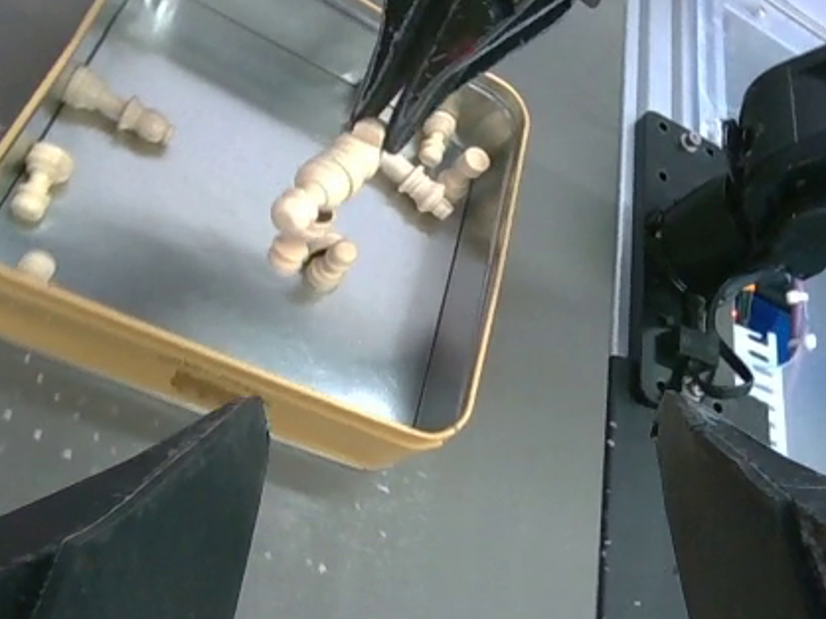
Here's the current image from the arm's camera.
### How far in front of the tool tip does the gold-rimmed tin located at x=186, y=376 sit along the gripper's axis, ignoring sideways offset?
2.9 in

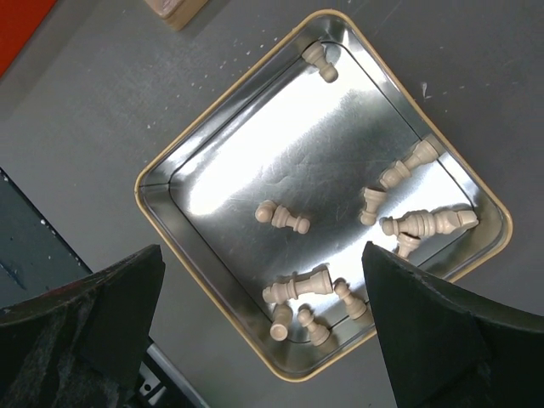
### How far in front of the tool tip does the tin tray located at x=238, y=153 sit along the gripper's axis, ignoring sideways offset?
4.9 in

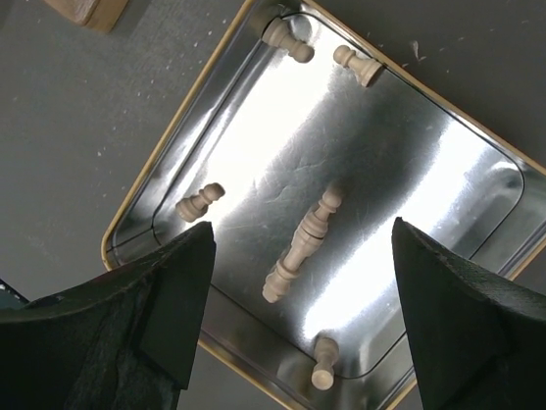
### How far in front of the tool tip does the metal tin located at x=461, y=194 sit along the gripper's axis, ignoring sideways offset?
2.4 in

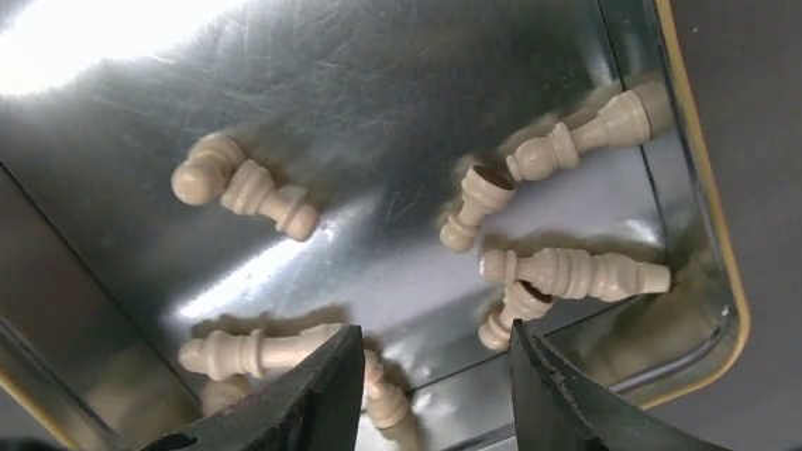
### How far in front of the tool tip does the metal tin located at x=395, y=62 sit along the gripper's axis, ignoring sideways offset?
2.8 in

